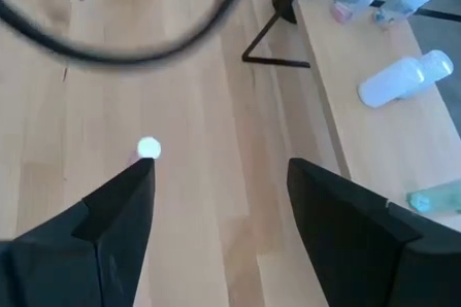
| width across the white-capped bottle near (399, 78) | 3.3 cm |
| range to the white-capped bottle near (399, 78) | 35.1 cm |
